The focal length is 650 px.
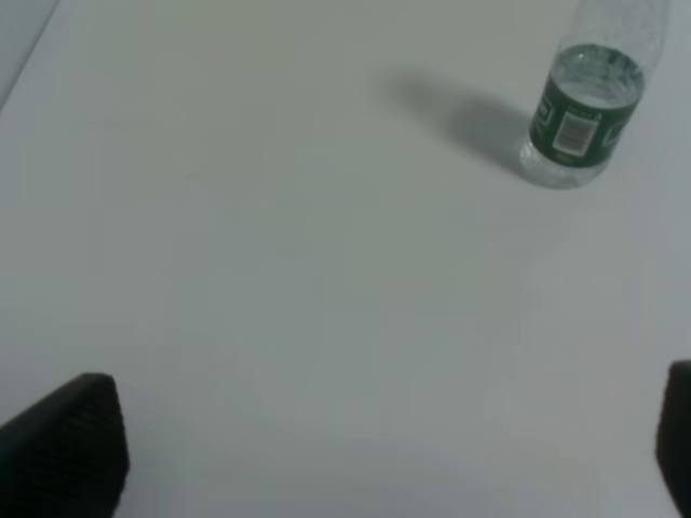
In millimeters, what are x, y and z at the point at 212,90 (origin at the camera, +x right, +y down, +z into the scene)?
(-104, -130, 519)

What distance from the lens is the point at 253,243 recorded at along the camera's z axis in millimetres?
422

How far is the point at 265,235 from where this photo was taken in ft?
1.398

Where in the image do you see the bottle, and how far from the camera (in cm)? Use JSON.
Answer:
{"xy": [583, 108], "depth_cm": 40.1}

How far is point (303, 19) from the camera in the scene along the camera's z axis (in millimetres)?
584

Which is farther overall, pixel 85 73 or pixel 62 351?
pixel 85 73

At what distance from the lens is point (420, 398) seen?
356mm

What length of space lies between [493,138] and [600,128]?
3.77 inches

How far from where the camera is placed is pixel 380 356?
0.372m

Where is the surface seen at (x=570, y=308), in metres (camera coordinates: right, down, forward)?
(0.136, 0.032, 0.396)

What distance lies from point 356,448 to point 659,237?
24.7 centimetres

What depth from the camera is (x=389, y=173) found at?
465 millimetres

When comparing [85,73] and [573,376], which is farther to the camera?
[85,73]

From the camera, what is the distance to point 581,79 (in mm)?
398

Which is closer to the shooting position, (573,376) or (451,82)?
(573,376)

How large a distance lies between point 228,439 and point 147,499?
0.046 m

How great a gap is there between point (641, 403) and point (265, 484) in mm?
205

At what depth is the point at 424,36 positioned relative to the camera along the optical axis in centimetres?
57.2
